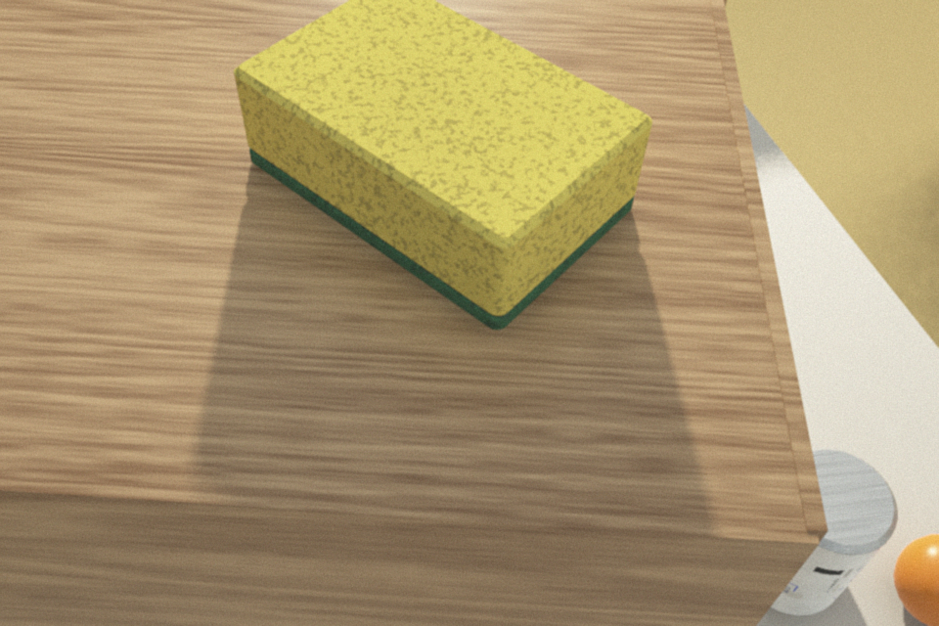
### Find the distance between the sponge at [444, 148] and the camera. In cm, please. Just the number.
27.1

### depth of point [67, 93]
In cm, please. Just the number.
34.0

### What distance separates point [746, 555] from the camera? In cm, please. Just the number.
24.9

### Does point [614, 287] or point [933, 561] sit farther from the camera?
point [933, 561]

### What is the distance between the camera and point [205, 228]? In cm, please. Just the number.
30.2

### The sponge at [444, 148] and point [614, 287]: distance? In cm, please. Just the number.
6.9

